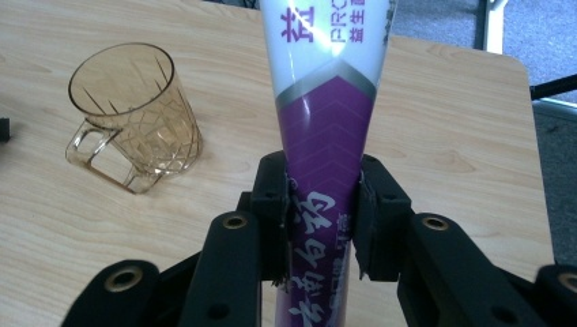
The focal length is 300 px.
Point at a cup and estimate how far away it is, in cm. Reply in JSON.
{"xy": [125, 87], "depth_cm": 26.8}
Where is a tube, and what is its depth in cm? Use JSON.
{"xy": [327, 34], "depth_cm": 7.0}
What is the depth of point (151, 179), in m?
0.280
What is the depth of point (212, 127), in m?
0.322
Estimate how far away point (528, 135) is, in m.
0.310
